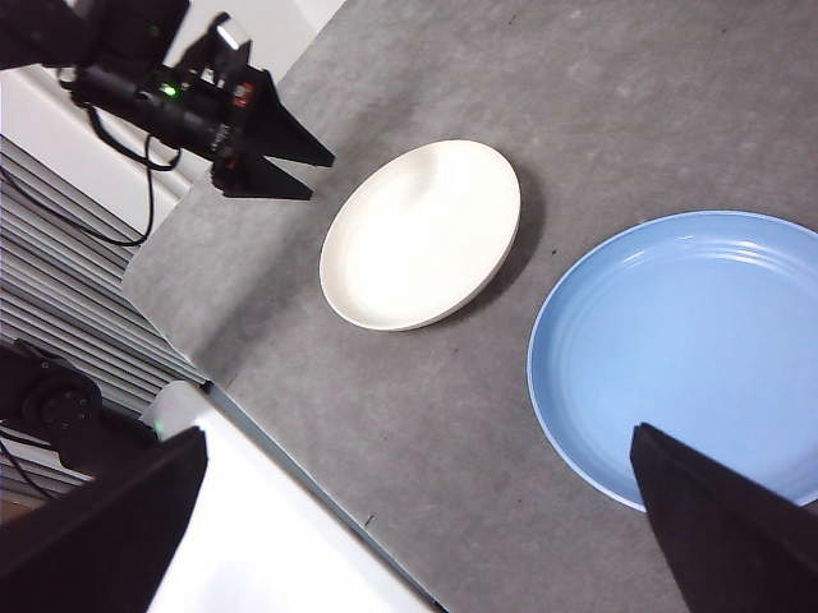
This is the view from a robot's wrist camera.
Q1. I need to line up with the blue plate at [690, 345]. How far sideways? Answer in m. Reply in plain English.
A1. Something like 0.169 m right.

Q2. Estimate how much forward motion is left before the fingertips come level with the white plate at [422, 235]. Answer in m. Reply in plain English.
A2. 0.412 m along the approach axis.

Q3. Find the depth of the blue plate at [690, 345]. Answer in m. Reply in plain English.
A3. That's 0.362 m.

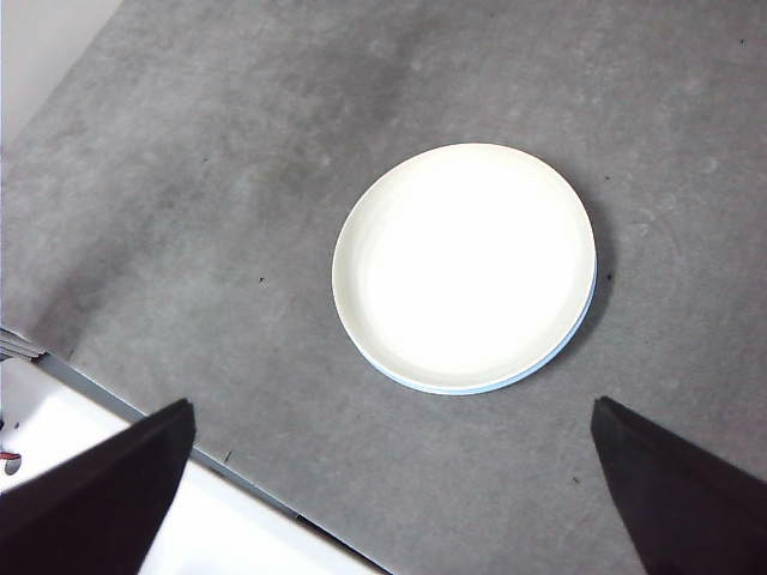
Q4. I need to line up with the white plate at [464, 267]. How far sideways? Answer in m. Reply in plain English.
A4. Something like 0.057 m right.

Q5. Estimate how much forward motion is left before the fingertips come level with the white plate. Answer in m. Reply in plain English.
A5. 0.308 m along the approach axis.

